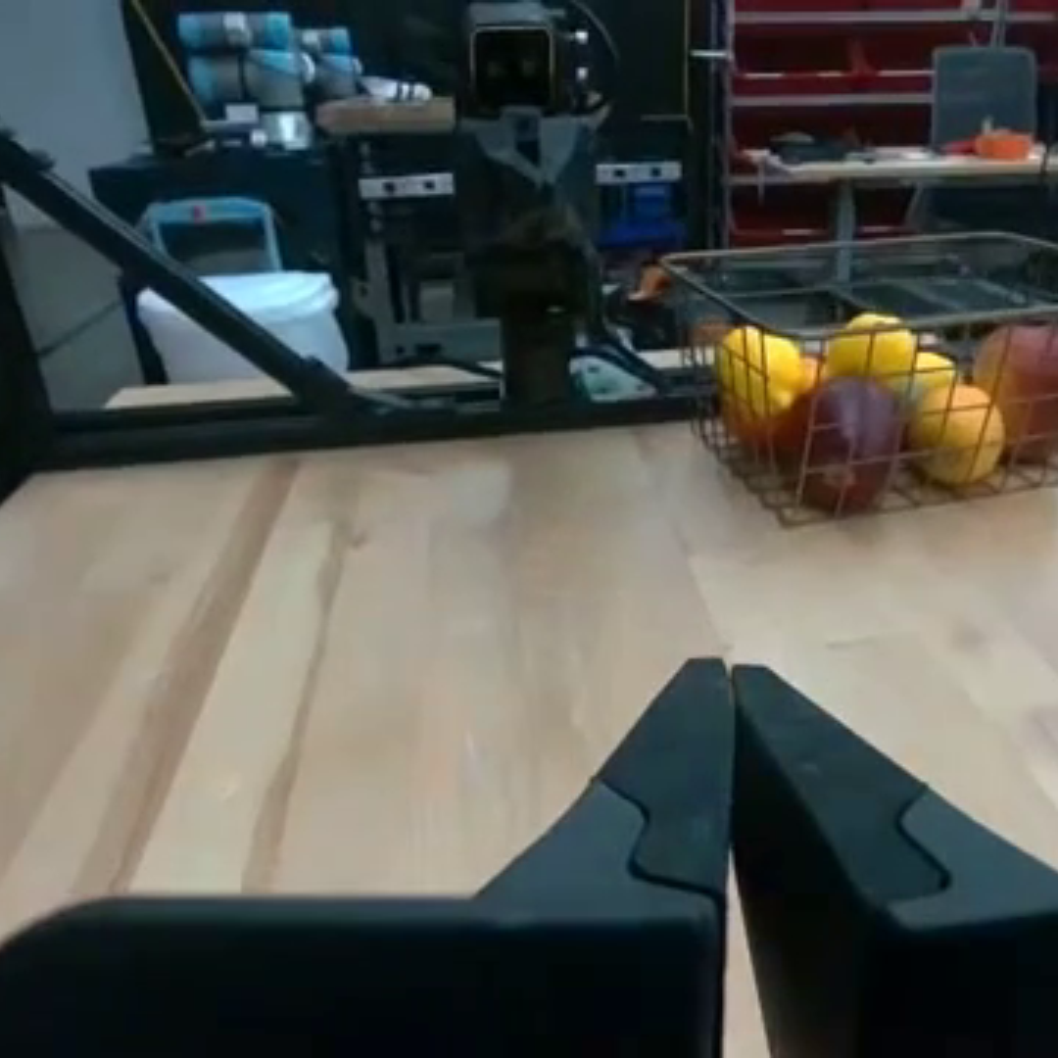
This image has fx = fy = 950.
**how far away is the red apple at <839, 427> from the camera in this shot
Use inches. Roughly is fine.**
22 inches.

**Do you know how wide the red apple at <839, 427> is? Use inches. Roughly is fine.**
3 inches.

